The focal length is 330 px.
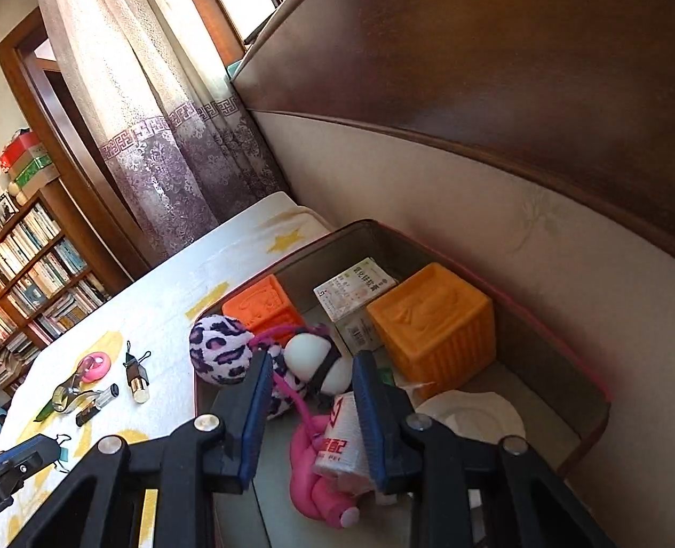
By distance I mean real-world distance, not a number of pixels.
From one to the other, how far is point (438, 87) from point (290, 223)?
37.6 centimetres

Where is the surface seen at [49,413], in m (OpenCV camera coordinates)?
(-0.443, 0.222, 0.325)

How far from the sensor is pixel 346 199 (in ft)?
1.353

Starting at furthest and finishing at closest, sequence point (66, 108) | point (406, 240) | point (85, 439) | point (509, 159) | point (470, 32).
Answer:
point (66, 108), point (85, 439), point (406, 240), point (509, 159), point (470, 32)

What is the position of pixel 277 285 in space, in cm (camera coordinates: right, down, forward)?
(-4.6, 0.9, 25.1)

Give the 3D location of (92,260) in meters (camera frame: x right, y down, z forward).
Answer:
(-1.295, -0.073, 1.382)

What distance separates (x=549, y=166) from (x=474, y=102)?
0.121 ft

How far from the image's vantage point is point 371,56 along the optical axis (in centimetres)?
14.2

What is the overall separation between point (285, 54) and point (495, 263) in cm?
25.8

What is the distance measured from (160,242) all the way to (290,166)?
450 mm

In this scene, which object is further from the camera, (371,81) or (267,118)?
(267,118)

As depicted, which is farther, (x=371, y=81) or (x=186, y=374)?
(x=186, y=374)

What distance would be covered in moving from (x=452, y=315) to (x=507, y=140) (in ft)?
0.305

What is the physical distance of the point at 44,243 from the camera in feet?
4.069

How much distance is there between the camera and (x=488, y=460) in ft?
0.217

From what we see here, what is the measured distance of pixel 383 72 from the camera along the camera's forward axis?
0.143m

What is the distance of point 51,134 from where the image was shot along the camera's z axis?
3.637ft

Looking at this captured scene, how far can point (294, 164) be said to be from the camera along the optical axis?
0.653m

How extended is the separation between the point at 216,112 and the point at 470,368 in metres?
0.940

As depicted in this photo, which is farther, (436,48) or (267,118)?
(267,118)

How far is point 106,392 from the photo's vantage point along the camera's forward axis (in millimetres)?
314

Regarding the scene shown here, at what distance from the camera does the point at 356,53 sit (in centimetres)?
15.3

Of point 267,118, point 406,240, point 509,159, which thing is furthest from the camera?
point 267,118
